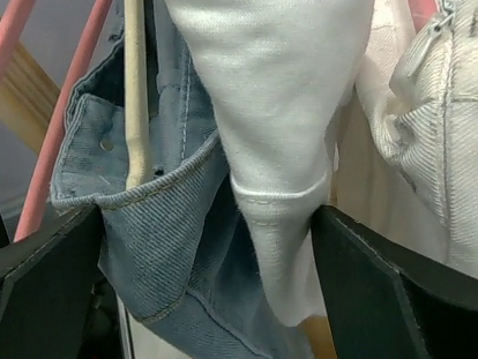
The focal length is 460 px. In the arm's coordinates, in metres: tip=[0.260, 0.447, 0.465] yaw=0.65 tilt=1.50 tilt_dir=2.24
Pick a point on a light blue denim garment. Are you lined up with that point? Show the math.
Light blue denim garment: pixel (179, 264)
Going straight down, the gripper lands at: (197, 205)
Error right in the image ~ -0.006 m
Error up in the image ~ -0.019 m
Image right, in the arm's axes = (cos(yaw), sin(yaw)) = (cos(0.65), sin(0.65)) = (0.796, 0.605)
Image up, in the arm's axes = (-sin(yaw), cos(yaw)) = (-0.605, 0.796)
Move = error right * image right + error up * image up = -0.006 * (0.796, 0.605) + (-0.019) * (-0.605, 0.796) = (0.007, -0.019) m
New position = tip + move = (0.260, 0.447) + (0.007, -0.019) = (0.267, 0.428) m
Distance to move = sqrt(0.007**2 + (-0.019)**2) = 0.02025 m
Lined up (within 0.02 m)? 0.02025 >= 0.02, so no
